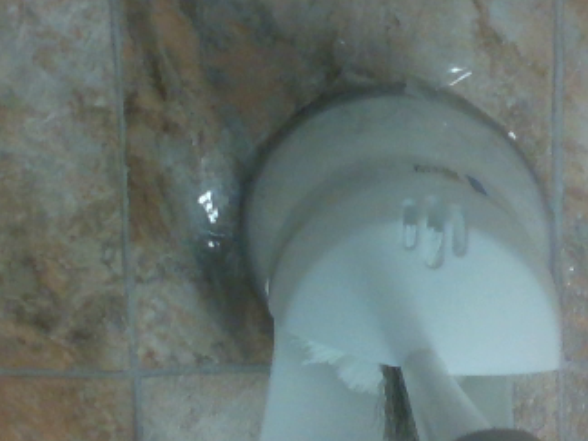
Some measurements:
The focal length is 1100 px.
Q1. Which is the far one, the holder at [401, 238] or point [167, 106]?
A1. That would be point [167, 106].

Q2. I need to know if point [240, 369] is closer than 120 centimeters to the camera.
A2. Yes

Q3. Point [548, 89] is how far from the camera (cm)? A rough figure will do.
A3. Maybe 50 centimeters.

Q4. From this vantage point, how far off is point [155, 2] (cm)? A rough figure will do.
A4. Depth: 50 centimeters.

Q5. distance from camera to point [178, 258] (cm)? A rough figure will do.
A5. Roughly 52 centimeters.

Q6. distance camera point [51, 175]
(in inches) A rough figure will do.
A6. Close to 20 inches.

